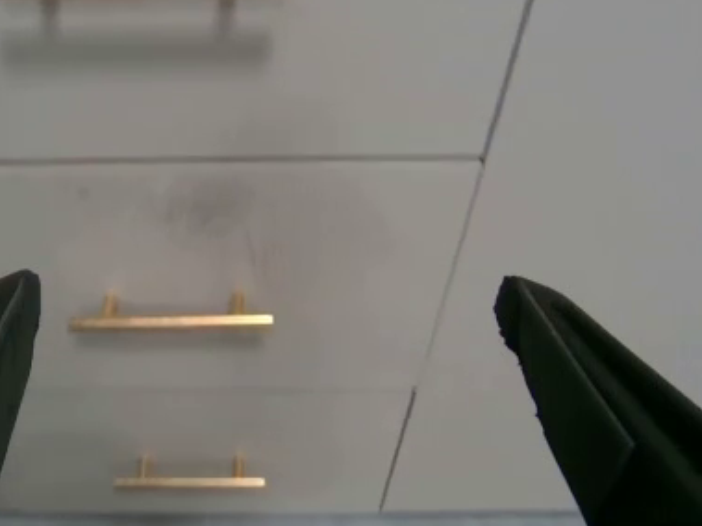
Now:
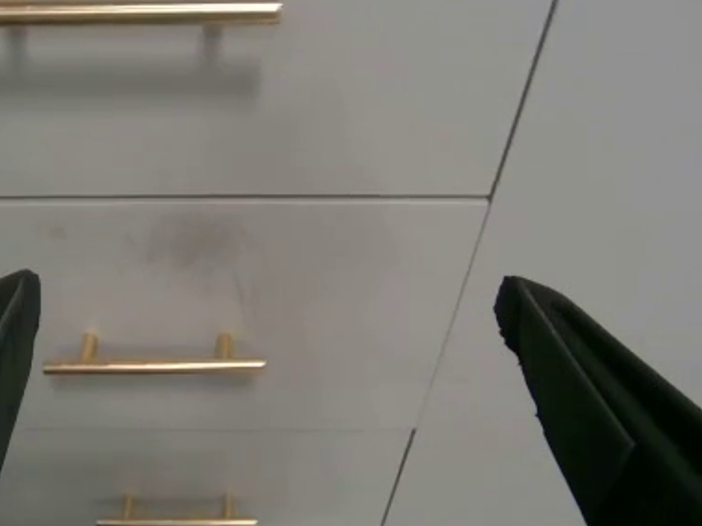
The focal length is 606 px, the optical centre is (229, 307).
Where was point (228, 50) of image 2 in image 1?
[241, 20]
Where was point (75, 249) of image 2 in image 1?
[98, 210]
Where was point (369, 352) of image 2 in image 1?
[371, 312]
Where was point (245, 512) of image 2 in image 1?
[254, 471]
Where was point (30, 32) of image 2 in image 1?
[62, 2]
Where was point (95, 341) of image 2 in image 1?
[115, 301]
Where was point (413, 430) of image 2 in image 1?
[414, 389]
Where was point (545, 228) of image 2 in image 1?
[534, 189]
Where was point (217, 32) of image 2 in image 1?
[231, 1]
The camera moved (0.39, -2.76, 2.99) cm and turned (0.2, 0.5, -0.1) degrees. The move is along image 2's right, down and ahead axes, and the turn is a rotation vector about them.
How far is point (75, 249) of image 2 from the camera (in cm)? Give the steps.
Same point in image 1: (98, 210)
Lens distortion: small
Corrected for the turn = (98, 210) rotated by (-0.2, -0.5, 0.1) degrees = (93, 212)
Shift in y = 212 - 249 = -37 px
Pixels from centre = 212 - 307 = -95 px
Depth = (focal length · move down - pixels from centre · move ahead) / shift = (606 · (-2.76) - (-95) · 2.99) / (-37) = (-1672.56 - (-284.05)) / (-37) = -1388.51 / (-37) = 37.5 cm
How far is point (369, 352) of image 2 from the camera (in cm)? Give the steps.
Same point in image 1: (371, 312)
Lens distortion: small
Corrected for the turn = (371, 312) rotated by (-0.2, -0.5, 0.1) degrees = (365, 314)
Shift in y = 314 - 352 = -38 px
Pixels from centre = 314 - 307 = 7 px
Depth = (focal length · move down - pixels from centre · move ahead) / shift = (606 · (-2.76) - 7 · 2.99) / (-38) = (-1672.56 - 20.93) / (-38) = -1693.49 / (-38) = 44.6 cm
